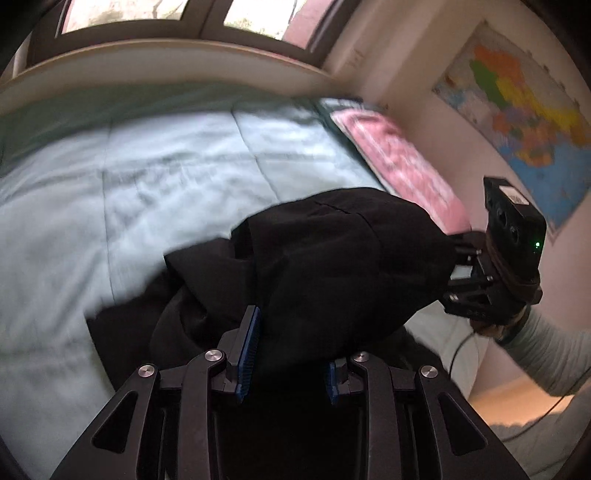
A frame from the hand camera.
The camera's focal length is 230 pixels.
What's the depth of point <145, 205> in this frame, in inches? 12.6 inches from the camera.
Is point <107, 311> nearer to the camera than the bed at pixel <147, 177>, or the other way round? Point <107, 311> is in front.
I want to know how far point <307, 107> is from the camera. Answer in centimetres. Maybe 77.3 centimetres.
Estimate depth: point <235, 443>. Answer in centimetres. 13.7 centimetres, roughly.
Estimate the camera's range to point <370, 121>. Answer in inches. I'd estimate 29.3 inches.
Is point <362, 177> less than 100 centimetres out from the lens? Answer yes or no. yes
